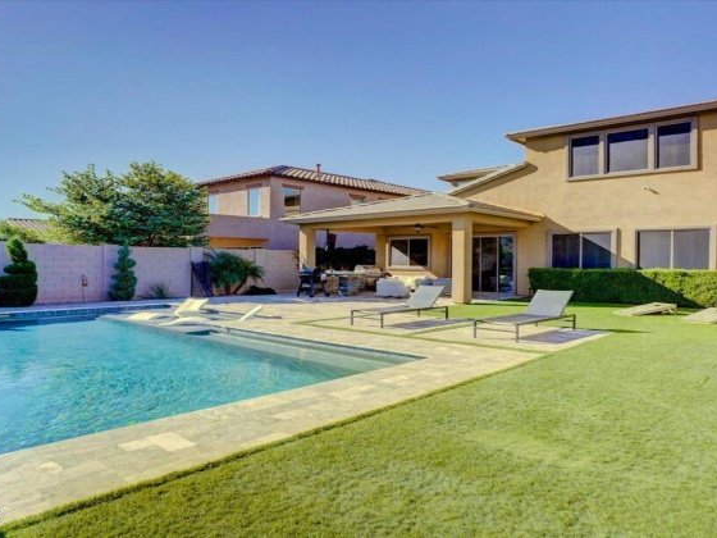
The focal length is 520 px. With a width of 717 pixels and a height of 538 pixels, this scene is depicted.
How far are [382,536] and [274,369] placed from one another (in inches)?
266

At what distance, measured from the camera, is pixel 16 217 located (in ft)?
124

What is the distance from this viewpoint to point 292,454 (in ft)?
13.7

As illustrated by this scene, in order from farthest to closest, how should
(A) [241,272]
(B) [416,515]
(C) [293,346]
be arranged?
(A) [241,272]
(C) [293,346]
(B) [416,515]

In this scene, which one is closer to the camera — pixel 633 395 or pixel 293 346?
pixel 633 395

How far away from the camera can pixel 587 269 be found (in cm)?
1756

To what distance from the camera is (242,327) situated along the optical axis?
12.6 m

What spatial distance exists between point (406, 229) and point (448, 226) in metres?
2.71

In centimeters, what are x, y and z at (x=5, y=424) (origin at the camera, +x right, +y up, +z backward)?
(-441, -196, -700)

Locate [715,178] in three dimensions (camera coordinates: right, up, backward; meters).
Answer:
(11.29, 2.86, -15.48)

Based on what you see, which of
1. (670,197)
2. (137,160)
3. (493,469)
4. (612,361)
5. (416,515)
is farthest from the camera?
(137,160)

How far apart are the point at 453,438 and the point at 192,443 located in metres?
2.22

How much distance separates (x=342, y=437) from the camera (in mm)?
4509

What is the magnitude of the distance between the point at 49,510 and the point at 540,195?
62.1 feet

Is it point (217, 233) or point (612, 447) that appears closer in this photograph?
point (612, 447)

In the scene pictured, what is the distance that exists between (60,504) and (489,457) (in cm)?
292

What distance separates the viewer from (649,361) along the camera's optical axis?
7.39 m

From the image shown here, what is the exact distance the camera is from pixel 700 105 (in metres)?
15.3

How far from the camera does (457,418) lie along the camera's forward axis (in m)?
5.00

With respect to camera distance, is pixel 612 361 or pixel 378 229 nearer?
pixel 612 361

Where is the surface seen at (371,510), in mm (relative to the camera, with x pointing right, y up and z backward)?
(90, -1476, -3186)

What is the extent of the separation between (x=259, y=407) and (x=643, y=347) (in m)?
6.64

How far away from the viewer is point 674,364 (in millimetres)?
7171
